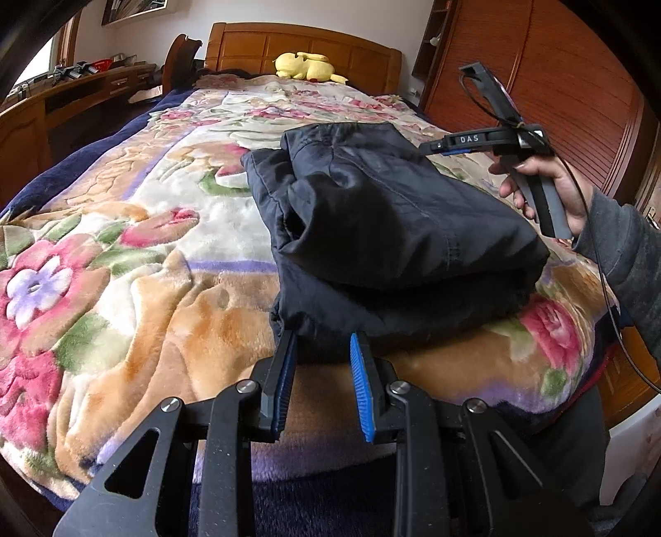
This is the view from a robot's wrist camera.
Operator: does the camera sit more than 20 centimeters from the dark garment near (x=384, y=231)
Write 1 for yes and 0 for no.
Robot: 0
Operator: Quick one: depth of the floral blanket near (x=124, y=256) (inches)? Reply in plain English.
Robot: The z-distance from the camera to the floral blanket near (x=124, y=256) is 6.5 inches.
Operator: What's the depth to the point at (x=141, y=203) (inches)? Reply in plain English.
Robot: From the lens, the point at (x=141, y=203) is about 9.0 inches away.
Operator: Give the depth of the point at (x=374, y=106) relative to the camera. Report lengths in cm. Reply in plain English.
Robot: In this image, the depth of the point at (x=374, y=106) is roughly 104.0 centimeters.
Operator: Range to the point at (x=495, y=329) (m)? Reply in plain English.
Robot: The distance between the lens and the point at (x=495, y=329) is 0.180 meters.
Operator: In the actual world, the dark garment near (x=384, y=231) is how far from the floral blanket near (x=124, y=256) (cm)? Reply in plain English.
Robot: A straight line from the dark garment near (x=384, y=231) to the floral blanket near (x=124, y=256) would be 20.1 centimeters long.
